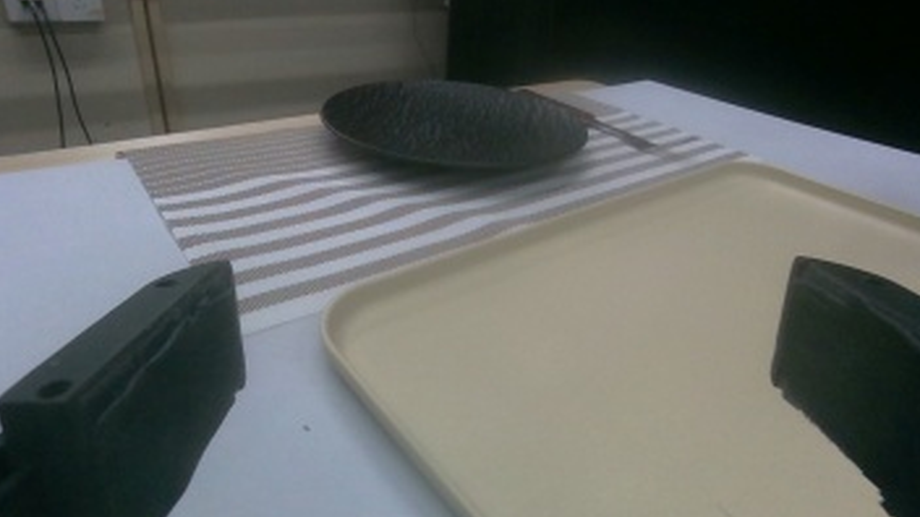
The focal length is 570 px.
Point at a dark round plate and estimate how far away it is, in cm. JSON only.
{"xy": [458, 124], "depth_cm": 47.9}
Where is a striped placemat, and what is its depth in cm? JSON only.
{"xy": [275, 210], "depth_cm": 33.8}
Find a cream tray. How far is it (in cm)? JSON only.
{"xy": [419, 288], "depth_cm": 27.0}
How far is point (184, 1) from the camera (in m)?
1.34
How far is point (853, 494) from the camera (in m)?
0.19
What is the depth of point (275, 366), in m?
0.23
